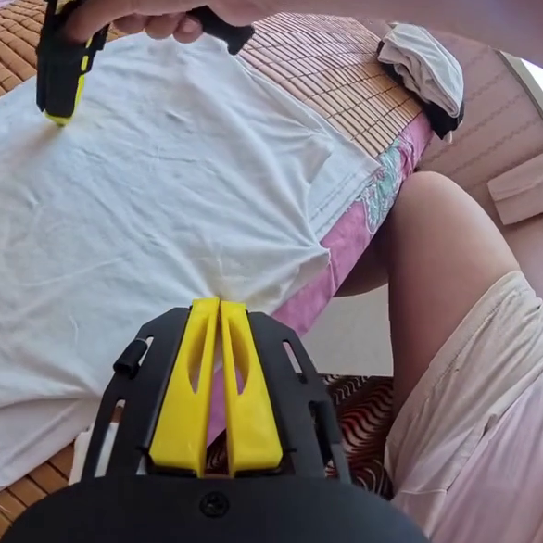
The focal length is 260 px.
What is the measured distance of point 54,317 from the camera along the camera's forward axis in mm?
119

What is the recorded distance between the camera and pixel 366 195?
292mm

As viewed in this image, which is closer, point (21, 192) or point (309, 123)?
point (21, 192)

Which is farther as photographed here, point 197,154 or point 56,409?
point 197,154

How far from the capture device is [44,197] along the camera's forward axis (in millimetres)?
138

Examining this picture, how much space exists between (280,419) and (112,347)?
0.379ft

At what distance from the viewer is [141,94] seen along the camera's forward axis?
0.197m

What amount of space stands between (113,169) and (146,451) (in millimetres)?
192

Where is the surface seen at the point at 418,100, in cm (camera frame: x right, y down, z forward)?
(35.6, -40.0, 49.6)

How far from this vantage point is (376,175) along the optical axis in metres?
0.314

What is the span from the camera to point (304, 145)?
10.10 inches

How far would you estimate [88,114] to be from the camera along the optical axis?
170mm

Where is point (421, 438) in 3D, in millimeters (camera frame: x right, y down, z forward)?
(149, 149, 194)

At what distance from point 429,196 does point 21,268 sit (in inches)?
17.60

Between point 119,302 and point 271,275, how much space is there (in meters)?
0.106

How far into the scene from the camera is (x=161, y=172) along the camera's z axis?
0.181 meters

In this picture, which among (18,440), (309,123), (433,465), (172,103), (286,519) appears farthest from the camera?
(309,123)

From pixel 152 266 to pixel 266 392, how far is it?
120 mm

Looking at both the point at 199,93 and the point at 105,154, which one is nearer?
the point at 105,154

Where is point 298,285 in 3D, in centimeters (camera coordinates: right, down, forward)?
(2.1, 1.1, 19.9)

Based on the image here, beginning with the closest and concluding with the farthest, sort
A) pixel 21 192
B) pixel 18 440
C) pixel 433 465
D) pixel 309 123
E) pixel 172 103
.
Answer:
1. pixel 18 440
2. pixel 21 192
3. pixel 433 465
4. pixel 172 103
5. pixel 309 123

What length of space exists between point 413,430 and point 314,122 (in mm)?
339

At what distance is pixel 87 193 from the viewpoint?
153mm
